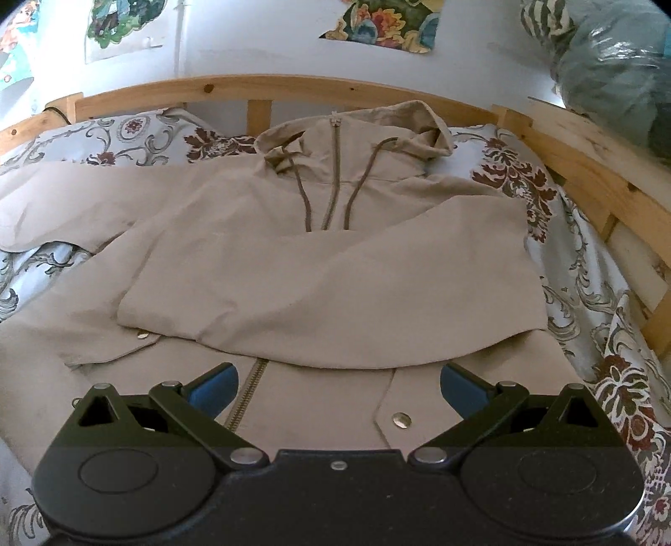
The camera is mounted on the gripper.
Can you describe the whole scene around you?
A beige hooded jacket is spread out on a patterned cover, with one sleeve folded across its front. A wooden frame curves around the back, and colorful pictures hang on the pale wall behind it. My dark gripper with blue pads is at the bottom of the view, and a plastic-wrapped bundle sits at the upper right.

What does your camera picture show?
It shows a beige jacket with a hood laid out on a floral-patterned cover inside a wooden frame, with my black gripper in the foreground.

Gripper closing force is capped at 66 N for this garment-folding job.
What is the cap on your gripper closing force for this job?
My gripper closing force is capped at 66 N.

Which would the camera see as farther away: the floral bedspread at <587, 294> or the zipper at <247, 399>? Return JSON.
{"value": "floral bedspread"}

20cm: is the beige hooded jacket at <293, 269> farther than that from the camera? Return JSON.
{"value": true}

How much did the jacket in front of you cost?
I can't tell the jacket's price from this photo.

